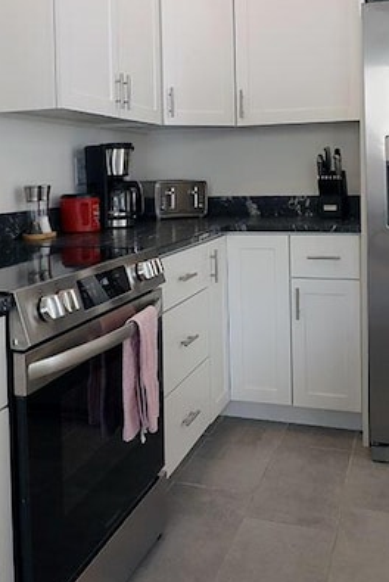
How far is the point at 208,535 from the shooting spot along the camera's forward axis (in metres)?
2.26

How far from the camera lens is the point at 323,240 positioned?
9.29 ft

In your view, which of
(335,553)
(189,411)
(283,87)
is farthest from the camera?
(283,87)

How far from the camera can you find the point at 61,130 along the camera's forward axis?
9.10 ft

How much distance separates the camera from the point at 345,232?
9.13ft

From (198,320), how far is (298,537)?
830mm

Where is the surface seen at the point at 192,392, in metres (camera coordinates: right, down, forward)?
(-0.01, 0.37, 2.58)

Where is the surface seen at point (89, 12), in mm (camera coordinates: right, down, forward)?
(-396, -1048, 2293)

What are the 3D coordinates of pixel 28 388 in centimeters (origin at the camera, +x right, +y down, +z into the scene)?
(-35, 19, 140)

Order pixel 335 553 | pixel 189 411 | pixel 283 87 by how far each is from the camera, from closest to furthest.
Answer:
1. pixel 335 553
2. pixel 189 411
3. pixel 283 87

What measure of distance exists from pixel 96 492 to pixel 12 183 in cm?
125

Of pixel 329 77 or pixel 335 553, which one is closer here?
pixel 335 553

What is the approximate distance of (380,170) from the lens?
8.43ft

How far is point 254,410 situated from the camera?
10.5 ft

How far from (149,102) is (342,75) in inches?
36.1

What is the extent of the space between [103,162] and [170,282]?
0.82m

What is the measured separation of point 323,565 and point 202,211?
1749 millimetres

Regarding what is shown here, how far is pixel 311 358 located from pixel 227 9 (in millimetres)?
1728

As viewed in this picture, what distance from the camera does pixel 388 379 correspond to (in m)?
2.75

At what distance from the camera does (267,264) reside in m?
2.94

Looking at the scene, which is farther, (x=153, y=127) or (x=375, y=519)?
(x=153, y=127)

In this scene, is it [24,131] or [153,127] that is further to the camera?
[153,127]

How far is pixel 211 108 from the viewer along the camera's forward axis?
313 cm
